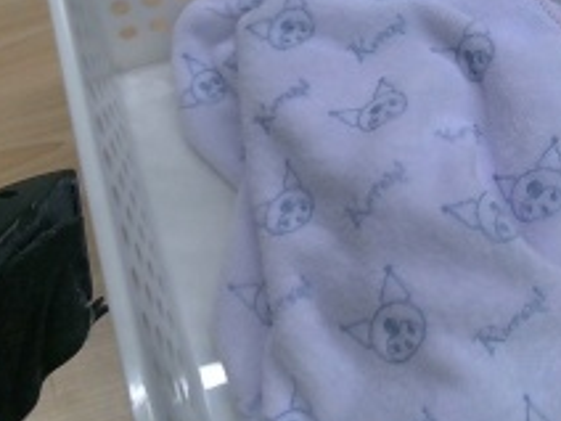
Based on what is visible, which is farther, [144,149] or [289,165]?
[144,149]

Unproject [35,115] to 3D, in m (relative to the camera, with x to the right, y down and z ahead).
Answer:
(-0.121, -0.048, 0.290)

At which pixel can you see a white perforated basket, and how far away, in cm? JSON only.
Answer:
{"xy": [67, 33], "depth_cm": 20.5}

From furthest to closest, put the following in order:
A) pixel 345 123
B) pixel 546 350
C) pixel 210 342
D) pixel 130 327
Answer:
pixel 210 342
pixel 345 123
pixel 546 350
pixel 130 327

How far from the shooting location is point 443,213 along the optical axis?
0.593ft

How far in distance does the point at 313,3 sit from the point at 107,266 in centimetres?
13.7

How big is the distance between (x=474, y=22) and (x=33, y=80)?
0.721 ft

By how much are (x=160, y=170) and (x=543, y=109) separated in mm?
168

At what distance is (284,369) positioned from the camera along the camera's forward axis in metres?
0.198

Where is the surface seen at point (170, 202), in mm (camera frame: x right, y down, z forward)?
(-49, -4, 265)

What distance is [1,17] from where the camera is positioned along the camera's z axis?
32.1 cm

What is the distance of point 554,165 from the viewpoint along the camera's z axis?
195 mm

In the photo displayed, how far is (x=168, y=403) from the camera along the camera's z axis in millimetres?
171

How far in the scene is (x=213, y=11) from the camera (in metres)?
0.268

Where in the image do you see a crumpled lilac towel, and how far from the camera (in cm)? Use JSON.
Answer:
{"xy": [437, 101], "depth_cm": 20.9}

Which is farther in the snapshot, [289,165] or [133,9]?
[133,9]

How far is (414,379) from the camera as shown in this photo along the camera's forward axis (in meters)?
0.179

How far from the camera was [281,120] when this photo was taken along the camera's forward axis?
22.0cm

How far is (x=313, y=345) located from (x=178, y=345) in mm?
58
